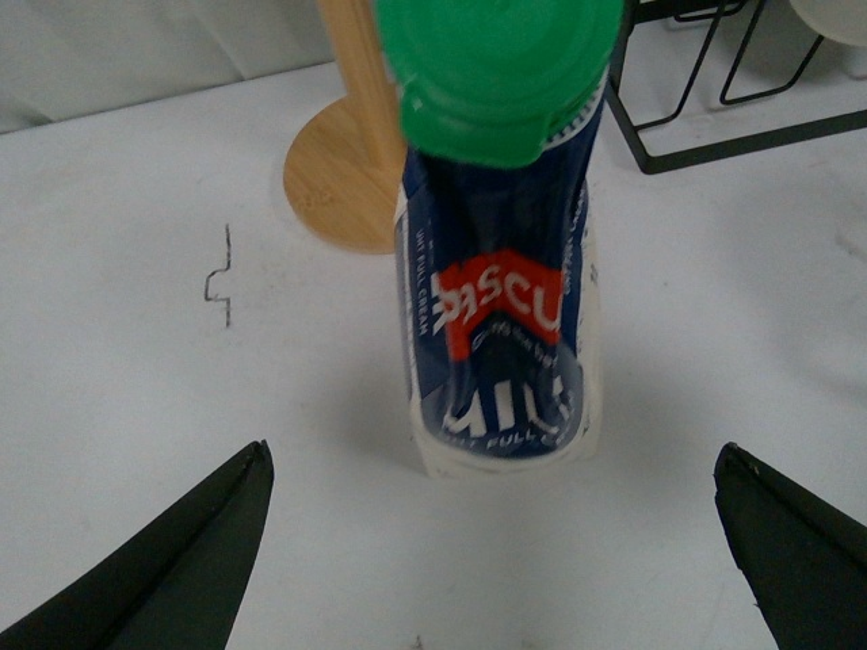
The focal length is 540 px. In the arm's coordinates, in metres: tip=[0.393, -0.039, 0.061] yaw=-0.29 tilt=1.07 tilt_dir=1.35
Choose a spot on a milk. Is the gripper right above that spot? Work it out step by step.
Milk: at (495, 312)
Where the gripper would land: (494, 562)
Error right in the picture ≈ 0.004 m
Error up in the picture ≈ 0.018 m
Picture right, in the arm's axes = (cos(yaw), sin(yaw)) = (cos(-0.29), sin(-0.29)) = (0.958, -0.286)
Picture up, in the arm's axes = (-sin(yaw), cos(yaw)) = (0.286, 0.958)
Move = error right × picture right + error up × picture up = 0.004 × (0.958, -0.286) + 0.018 × (0.286, 0.958) = (0.009, 0.016) m
New position = tip + move = (0.393, -0.039) + (0.009, 0.016) = (0.402, -0.023) m
Length of the move = √(0.009² + 0.016²) = 0.018 m
Lined up (within 0.02 m)? 0.018 < 0.02, so yes
